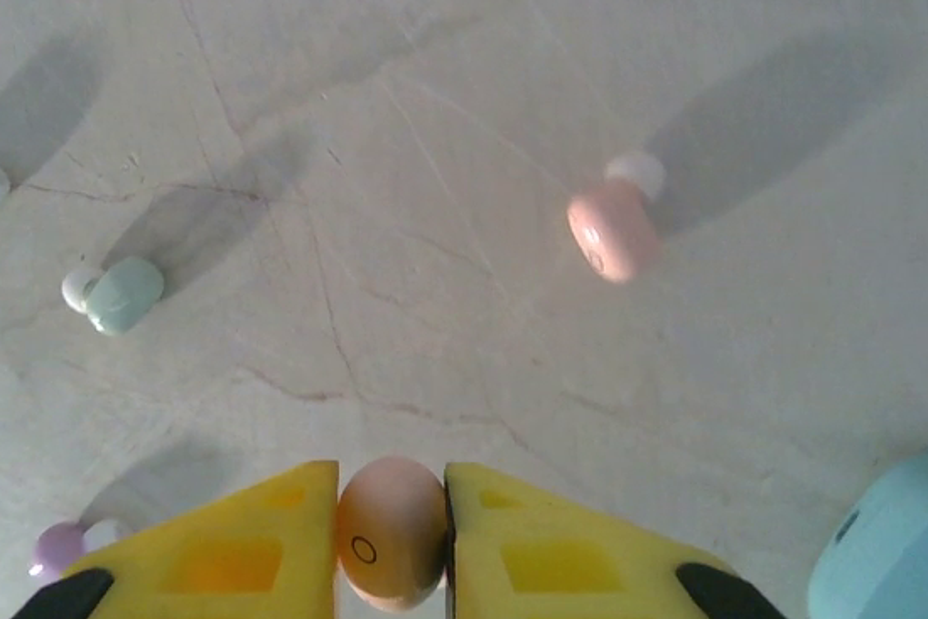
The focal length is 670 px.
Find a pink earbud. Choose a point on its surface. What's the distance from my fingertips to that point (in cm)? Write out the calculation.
Where the fingertips would meet: at (392, 498), depth ~ 9.3 cm
Pink earbud: at (390, 530), depth ~ 8.2 cm
Forward = object depth - fingertip depth = 8.2 - 9.3 = -1.1 cm
Right of the fingertips ~ 0.0 cm
Down from the fingertips ~ 0.0 cm
Straight-line distance = sqrt(forward**2 + right**2 + down**2) = sqrt((-1.1)**2 + 0.0**2 + 0.0**2) = 1.1 cm
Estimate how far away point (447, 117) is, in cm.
15.5
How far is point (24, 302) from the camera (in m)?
0.186
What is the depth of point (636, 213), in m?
0.139
